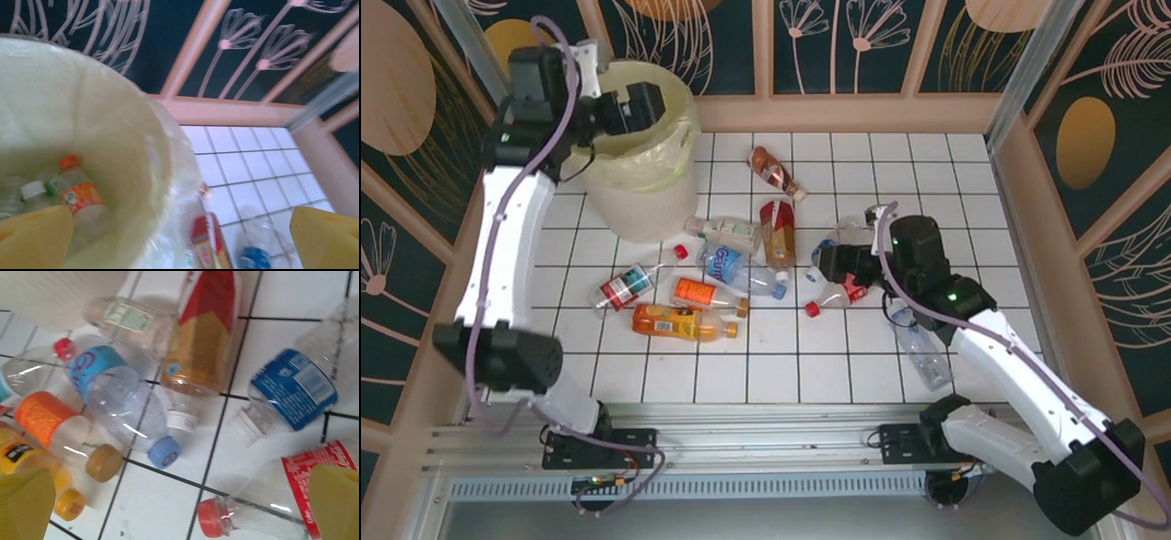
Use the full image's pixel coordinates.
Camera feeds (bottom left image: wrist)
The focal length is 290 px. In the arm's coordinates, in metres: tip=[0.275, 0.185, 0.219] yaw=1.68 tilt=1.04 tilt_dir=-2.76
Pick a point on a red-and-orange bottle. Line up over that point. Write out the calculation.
Red-and-orange bottle: pixel (200, 335)
Going straight down, the gripper lands at: (270, 513)
Offset right in the image ≈ -0.036 m
Offset up in the image ≈ 0.162 m
Image right, in the arm's axes = (cos(yaw), sin(yaw)) = (cos(1.68), sin(1.68)) = (-0.109, 0.994)
Image up, in the arm's axes = (-sin(yaw), cos(yaw)) = (-0.994, -0.109)
Move = offset right × image right + offset up × image up = -0.036 × (-0.109, 0.994) + 0.162 × (-0.994, -0.109) = (-0.157, -0.053) m
Target = tip + move = (0.275, 0.185) + (-0.157, -0.053) = (0.118, 0.132) m
Length of the move = √((-0.157)² + (-0.053)²) = 0.166 m
Lined up already (within 0.02 m)? 0.166 ≥ 0.02, so no
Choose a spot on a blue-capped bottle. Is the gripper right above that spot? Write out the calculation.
Blue-capped bottle: pixel (123, 401)
Going straight down, the gripper lands at: (270, 513)
Offset right in the image ≈ -0.132 m
Offset up in the image ≈ 0.115 m
Image right, in the arm's axes = (cos(yaw), sin(yaw)) = (cos(1.68), sin(1.68)) = (-0.109, 0.994)
Image up, in the arm's axes = (-sin(yaw), cos(yaw)) = (-0.994, -0.109)
Move = offset right × image right + offset up × image up = -0.132 × (-0.109, 0.994) + 0.115 × (-0.994, -0.109) = (-0.100, -0.144) m
Target = tip + move = (0.275, 0.185) + (-0.100, -0.144) = (0.175, 0.041) m
Length of the move = √((-0.100)² + (-0.144)²) = 0.175 m
Lined up (within 0.02 m)? 0.175 ≥ 0.02, so no
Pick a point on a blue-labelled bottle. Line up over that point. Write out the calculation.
Blue-labelled bottle: pixel (292, 386)
Going straight down, the gripper lands at: (270, 513)
Offset right in the image ≈ 0.036 m
Offset up in the image ≈ 0.091 m
Image right, in the arm's axes = (cos(yaw), sin(yaw)) = (cos(1.68), sin(1.68)) = (-0.109, 0.994)
Image up, in the arm's axes = (-sin(yaw), cos(yaw)) = (-0.994, -0.109)
Move = offset right × image right + offset up × image up = 0.036 × (-0.109, 0.994) + 0.091 × (-0.994, -0.109) = (-0.094, 0.026) m
Target = tip + move = (0.275, 0.185) + (-0.094, 0.026) = (0.181, 0.211) m
Length of the move = √((-0.094)² + 0.026²) = 0.098 m
Lined up already (within 0.02 m)? 0.098 ≥ 0.02, so no
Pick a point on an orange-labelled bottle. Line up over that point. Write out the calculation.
Orange-labelled bottle: pixel (60, 427)
Going straight down, the gripper lands at: (270, 513)
Offset right in the image ≈ -0.217 m
Offset up in the image ≈ 0.099 m
Image right, in the arm's axes = (cos(yaw), sin(yaw)) = (cos(1.68), sin(1.68)) = (-0.109, 0.994)
Image up, in the arm's axes = (-sin(yaw), cos(yaw)) = (-0.994, -0.109)
Move = offset right × image right + offset up × image up = -0.217 × (-0.109, 0.994) + 0.099 × (-0.994, -0.109) = (-0.075, -0.226) m
Target = tip + move = (0.275, 0.185) + (-0.075, -0.226) = (0.200, -0.041) m
Length of the move = √((-0.075)² + (-0.226)²) = 0.238 m
Lined up already (within 0.02 m)? 0.238 ≥ 0.02, so no
